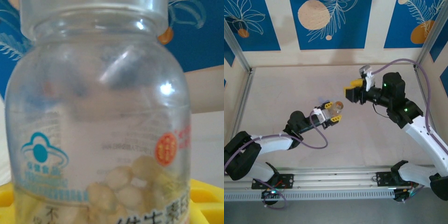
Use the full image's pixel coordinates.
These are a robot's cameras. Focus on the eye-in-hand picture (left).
Prompt: Identify the one closer to the camera: the point at (192,130) or the point at (4,17).
Response: point at (192,130)

Prompt: Guess how far the point at (205,31) is from the lens. Report lengths in cm. A rough figure will do. Number only.
Response: 55

Prompt: The point at (205,69) — depth? Report lengths in cm. A rough figure will do. Number only.
Response: 59

Prompt: please estimate depth for the point at (194,144)
Report lengths in cm. A rough figure will do. Number only.
Response: 46

Prompt: Length of the straight line joining the point at (192,132) and the point at (194,144)? Report lengths in cm. A rough figure will do. Number only.
Response: 6

Prompt: depth of the point at (222,60)
Report lengths in cm. A rough figure will do. Number only.
Response: 57

Prompt: Give me the range from the camera to the point at (192,132). Report lengths in cm. A rough figure will do. Number only.
Response: 52

Prompt: Not the pixel distance, the real one: how far is the point at (192,130) from the point at (205,69)? Report lengths in cm. A rough figure will do. Number only.
Response: 21

